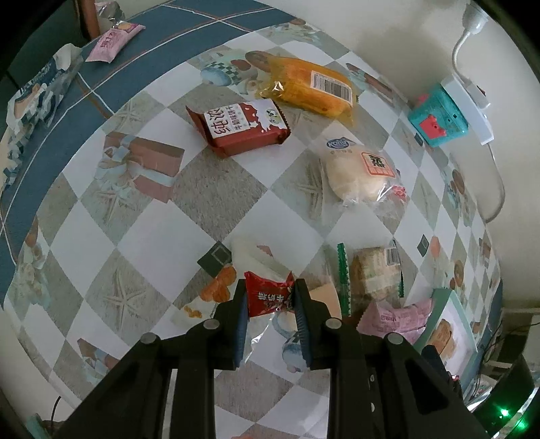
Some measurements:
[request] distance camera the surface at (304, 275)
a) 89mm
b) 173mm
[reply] b
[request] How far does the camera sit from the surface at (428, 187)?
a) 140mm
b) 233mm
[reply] b
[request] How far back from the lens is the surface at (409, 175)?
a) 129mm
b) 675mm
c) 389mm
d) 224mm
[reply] d
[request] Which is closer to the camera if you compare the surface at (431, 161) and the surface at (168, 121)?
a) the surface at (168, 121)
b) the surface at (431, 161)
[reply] a
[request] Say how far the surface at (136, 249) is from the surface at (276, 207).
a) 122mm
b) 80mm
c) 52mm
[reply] a
